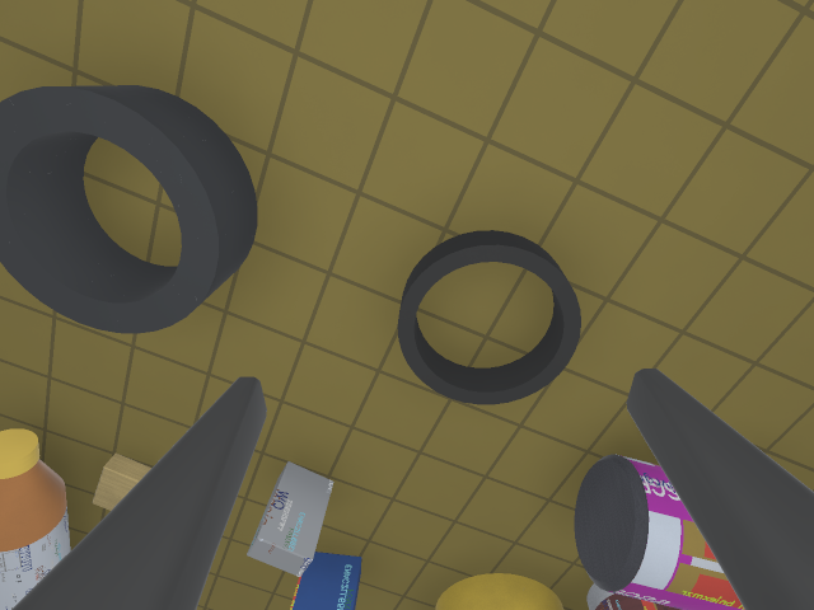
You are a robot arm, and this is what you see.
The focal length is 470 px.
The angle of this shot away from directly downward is 26°.
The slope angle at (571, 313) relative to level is 0°.
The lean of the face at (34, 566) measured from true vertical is 36°.
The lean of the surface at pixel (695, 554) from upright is 56°.
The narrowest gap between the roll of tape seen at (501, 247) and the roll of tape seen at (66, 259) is 3.3 in.
